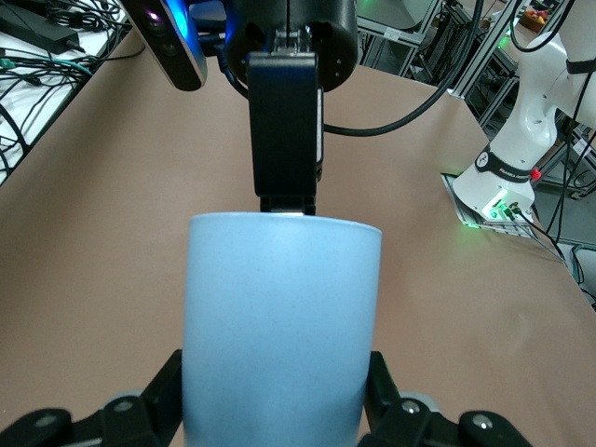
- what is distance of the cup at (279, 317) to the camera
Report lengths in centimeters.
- Approximately 11.2 cm
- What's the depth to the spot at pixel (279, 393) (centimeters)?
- Approximately 11.1 cm
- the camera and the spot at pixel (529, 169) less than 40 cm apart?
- No
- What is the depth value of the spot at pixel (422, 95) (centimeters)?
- Approximately 133.2 cm
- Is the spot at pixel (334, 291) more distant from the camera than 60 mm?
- Yes
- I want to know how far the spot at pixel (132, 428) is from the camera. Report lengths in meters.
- Approximately 0.097 m
